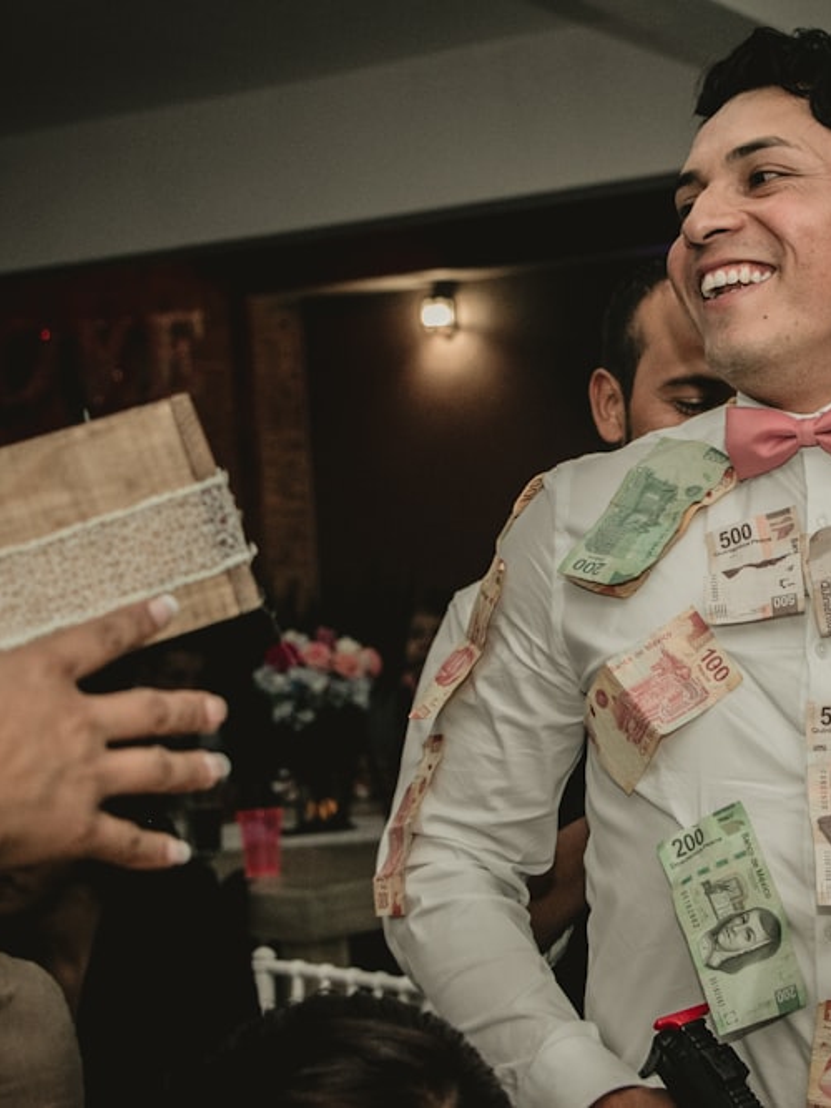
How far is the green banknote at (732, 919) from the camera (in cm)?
144.2
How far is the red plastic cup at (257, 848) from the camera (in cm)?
413.3
